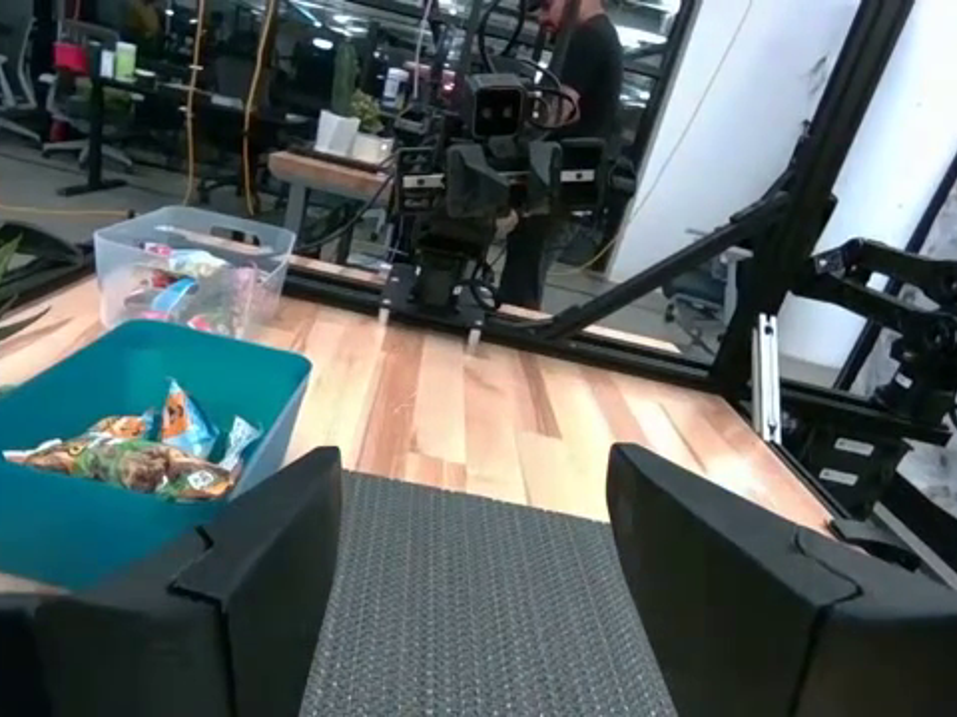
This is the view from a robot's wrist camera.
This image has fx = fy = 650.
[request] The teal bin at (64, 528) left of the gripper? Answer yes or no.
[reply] Yes.
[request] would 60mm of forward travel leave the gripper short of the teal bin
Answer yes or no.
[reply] Yes.
